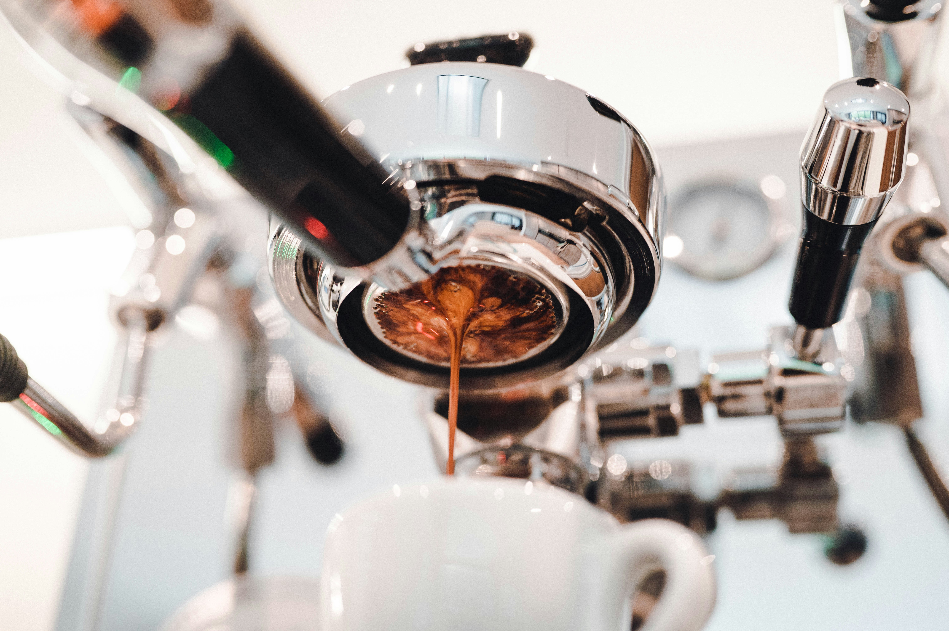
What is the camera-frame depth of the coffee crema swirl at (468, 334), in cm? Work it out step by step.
Edge pixels: (374, 298), (453, 468)
Physical span across the line of sight ≈ 7.4 cm
Apparent span = √((453 − 374)² + (468 − 298)²) = 187 px
Focal length ≈ 790 px
Distance = focal length × physical span / apparent span = 790 × 7.4 / 187 = 31.3 cm
